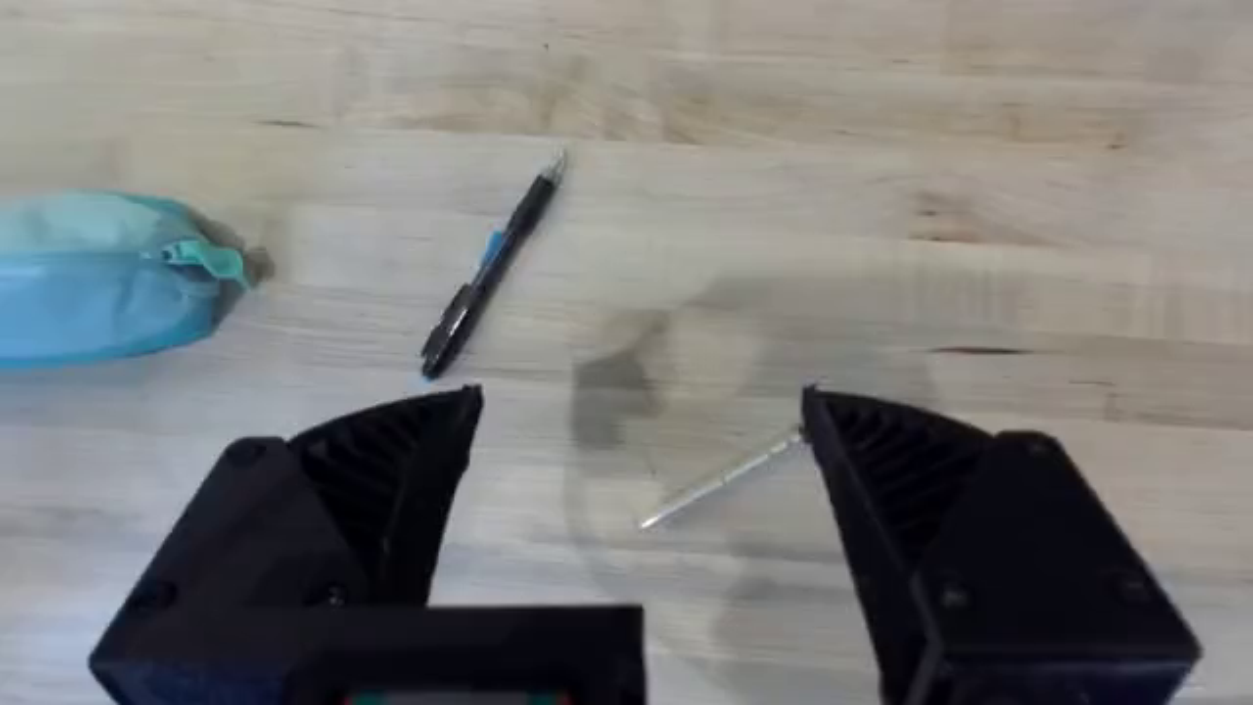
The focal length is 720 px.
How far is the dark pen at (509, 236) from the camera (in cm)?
39.7
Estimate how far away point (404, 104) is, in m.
0.404
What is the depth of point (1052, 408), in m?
0.388
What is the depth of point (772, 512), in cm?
39.4
